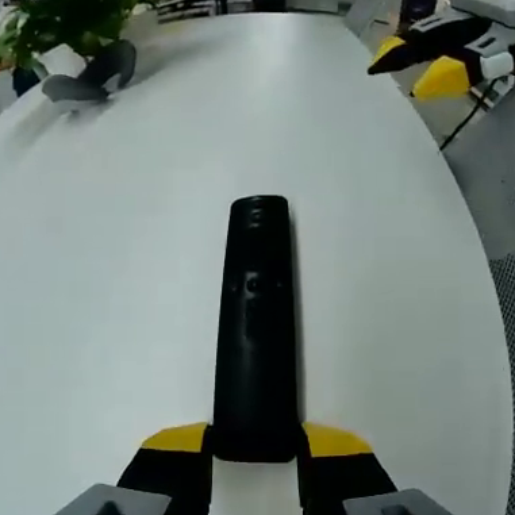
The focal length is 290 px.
<question>From this photo, how wide is the long black remote control seen at (254,425)?</question>
<answer>Edge to edge, the long black remote control seen at (254,425) spans 3.5 cm.</answer>
<question>The long black remote control seen at (254,425) — depth?</question>
<answer>In this image, the depth of the long black remote control seen at (254,425) is roughly 10.5 cm.</answer>
